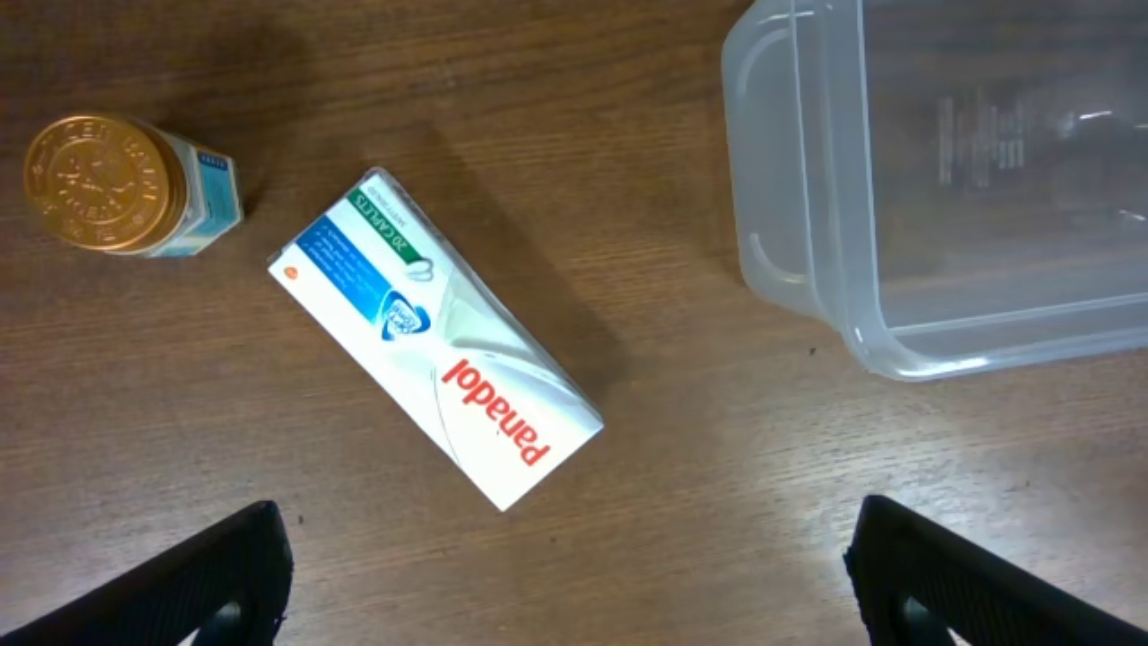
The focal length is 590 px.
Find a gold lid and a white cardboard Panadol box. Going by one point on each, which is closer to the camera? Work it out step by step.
Gold lid: at (104, 185), depth ~ 16.3 cm
White cardboard Panadol box: at (372, 270), depth ~ 19.6 cm
Depths: 16.3 < 19.6
Closer: gold lid
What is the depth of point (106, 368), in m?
0.220
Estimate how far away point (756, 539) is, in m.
0.259
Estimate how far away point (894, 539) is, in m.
0.083
